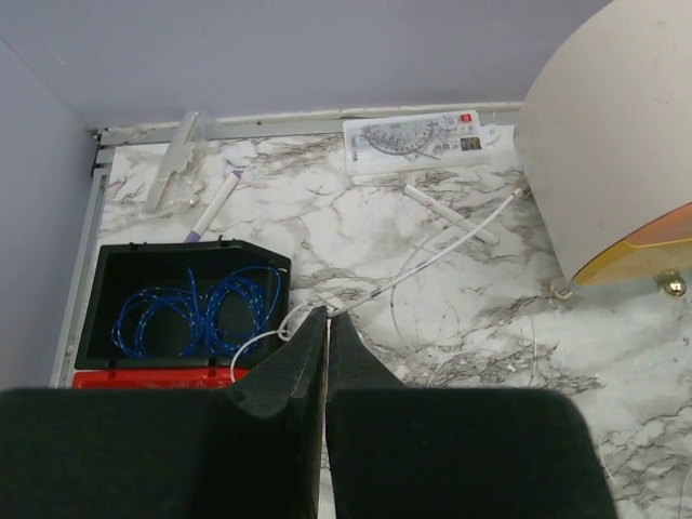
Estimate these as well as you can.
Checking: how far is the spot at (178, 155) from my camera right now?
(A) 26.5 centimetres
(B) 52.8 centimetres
(B)
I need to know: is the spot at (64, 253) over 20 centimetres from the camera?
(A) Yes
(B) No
(A)
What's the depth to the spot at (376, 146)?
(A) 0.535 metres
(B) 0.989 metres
(A)
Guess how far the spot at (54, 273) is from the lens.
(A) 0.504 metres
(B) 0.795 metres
(A)
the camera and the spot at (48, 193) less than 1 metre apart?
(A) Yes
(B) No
(A)
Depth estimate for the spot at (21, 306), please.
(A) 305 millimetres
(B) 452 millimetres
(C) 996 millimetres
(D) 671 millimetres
(B)
